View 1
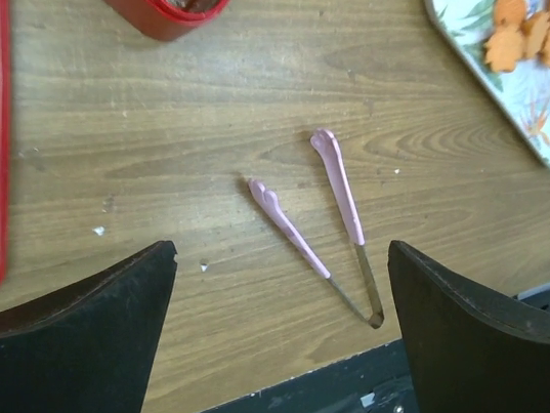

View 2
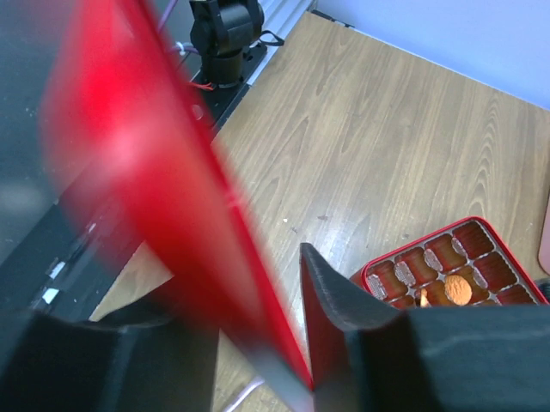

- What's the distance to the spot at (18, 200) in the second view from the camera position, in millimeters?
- I'd estimate 417 mm.
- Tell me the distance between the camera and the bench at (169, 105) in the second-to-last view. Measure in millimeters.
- It's roughly 246 mm from the lens.
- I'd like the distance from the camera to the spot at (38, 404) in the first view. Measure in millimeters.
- Roughly 77 mm.
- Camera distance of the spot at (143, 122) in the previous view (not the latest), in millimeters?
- About 242 mm from the camera.
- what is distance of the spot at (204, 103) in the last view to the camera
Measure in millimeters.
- Maybe 510 mm.
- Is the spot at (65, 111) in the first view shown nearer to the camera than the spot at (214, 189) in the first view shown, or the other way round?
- The spot at (65, 111) in the first view shown is closer to the camera.
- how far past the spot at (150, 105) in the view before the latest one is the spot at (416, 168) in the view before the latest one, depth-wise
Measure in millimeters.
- Approximately 107 mm.
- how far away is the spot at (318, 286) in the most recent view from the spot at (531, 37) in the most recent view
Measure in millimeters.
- I'd say 682 mm.
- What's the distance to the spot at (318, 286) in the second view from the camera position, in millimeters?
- Its depth is about 97 mm.
